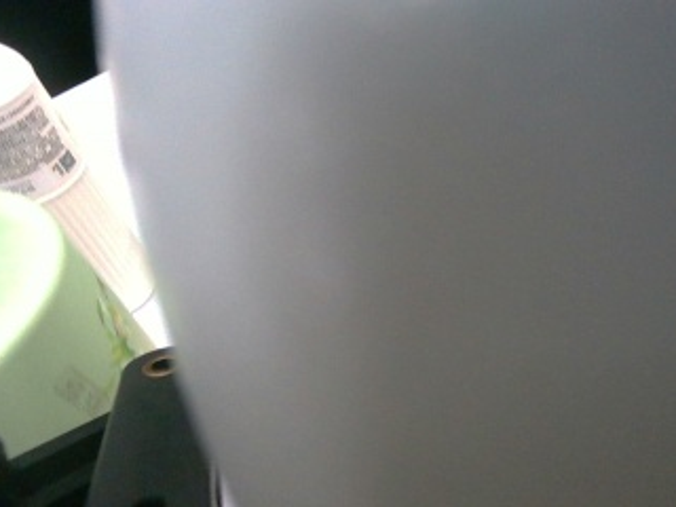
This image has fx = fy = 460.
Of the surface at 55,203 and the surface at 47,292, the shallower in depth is the surface at 47,292.
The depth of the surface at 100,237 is 28.1 centimeters.
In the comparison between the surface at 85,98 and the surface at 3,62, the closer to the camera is the surface at 3,62.
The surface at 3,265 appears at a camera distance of 13.8 centimeters.
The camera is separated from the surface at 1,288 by 13.3 centimeters.
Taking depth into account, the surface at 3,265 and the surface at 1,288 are 0.8 centimeters apart.
